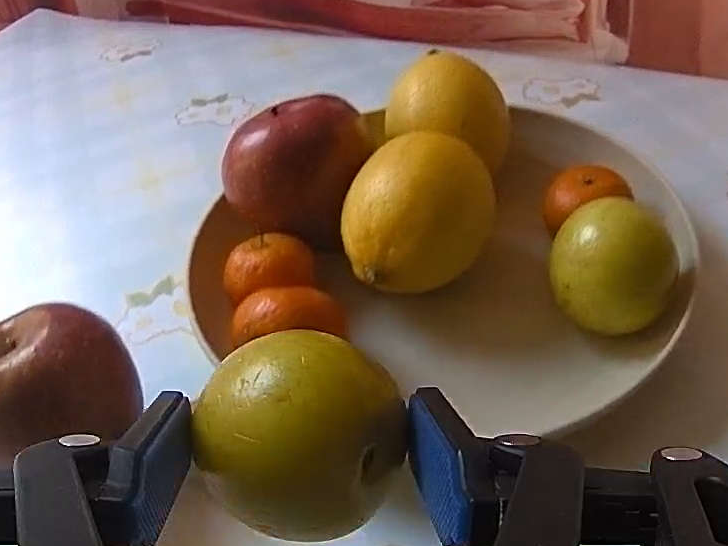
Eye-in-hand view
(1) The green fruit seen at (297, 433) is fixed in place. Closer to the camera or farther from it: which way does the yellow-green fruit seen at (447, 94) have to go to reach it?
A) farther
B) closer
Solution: B
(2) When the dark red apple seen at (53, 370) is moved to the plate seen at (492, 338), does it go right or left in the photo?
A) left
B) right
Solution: B
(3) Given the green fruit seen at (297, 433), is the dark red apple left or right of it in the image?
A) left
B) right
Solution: A
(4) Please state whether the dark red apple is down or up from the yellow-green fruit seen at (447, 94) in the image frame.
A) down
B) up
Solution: A
